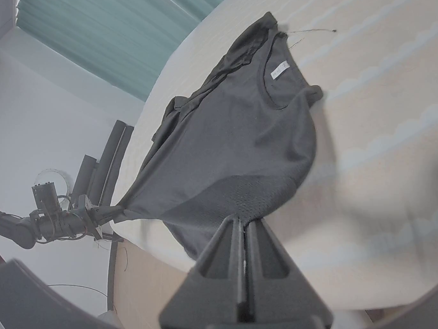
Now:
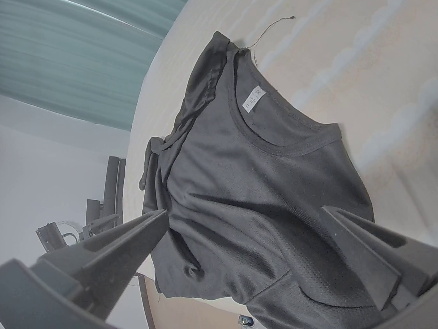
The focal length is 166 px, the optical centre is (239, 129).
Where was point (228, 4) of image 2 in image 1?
[276, 5]
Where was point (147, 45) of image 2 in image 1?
[182, 24]
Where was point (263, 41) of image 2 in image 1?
[304, 43]
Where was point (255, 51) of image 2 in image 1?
[293, 47]
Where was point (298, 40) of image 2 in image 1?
[334, 51]
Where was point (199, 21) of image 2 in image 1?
[243, 13]
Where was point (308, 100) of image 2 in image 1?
[332, 100]
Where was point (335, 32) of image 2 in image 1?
[367, 51]
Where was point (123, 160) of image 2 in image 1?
[130, 126]
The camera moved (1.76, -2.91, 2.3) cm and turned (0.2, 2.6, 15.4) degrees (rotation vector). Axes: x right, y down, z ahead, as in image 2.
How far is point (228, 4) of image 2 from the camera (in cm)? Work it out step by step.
Match in image 1: (276, 5)
Lens distortion: too large to triangulate
Estimated depth ≈ 35.1 cm
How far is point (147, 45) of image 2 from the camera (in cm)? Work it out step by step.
Match in image 1: (182, 24)
Lens distortion: too large to triangulate
Estimated depth ≈ 141.4 cm
